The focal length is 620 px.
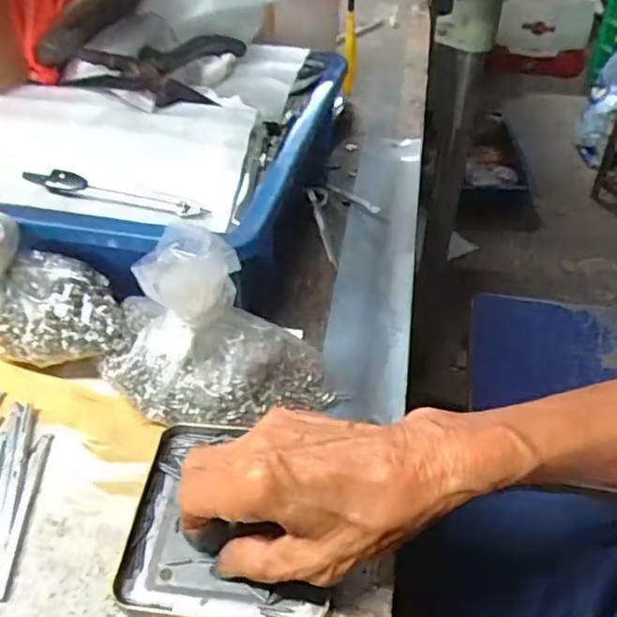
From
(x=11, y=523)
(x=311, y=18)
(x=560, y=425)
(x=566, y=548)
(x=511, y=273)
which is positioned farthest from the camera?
(x=511, y=273)

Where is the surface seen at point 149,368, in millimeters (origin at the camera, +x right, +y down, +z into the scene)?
(-89, 33, 349)

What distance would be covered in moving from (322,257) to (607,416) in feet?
0.79

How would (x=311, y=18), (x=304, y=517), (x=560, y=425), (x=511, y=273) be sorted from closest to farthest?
1. (x=304, y=517)
2. (x=560, y=425)
3. (x=311, y=18)
4. (x=511, y=273)

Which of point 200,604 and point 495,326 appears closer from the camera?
point 200,604

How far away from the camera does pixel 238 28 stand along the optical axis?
477 millimetres

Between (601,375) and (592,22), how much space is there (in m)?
1.72

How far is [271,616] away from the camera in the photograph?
10.79 inches

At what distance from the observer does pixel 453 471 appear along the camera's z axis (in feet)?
0.82

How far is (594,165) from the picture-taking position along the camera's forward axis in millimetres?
1840

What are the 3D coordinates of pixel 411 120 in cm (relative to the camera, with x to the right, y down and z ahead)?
(10.3, -18.9, 62.9)

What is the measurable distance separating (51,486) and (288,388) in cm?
13.4

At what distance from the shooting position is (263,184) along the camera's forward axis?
0.40 meters

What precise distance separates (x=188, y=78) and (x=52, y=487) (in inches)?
11.70

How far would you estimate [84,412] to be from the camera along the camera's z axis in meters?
0.36

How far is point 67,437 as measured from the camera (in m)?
0.35

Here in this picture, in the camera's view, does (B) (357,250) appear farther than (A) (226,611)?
Yes

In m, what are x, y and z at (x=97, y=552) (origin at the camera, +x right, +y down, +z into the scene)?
(-0.101, 0.116, 0.298)

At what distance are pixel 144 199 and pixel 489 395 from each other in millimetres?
816

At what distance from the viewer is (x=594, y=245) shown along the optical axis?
150.5 centimetres

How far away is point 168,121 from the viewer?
411 millimetres

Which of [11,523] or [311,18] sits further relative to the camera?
[311,18]

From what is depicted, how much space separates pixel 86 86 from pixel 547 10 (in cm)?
245.0
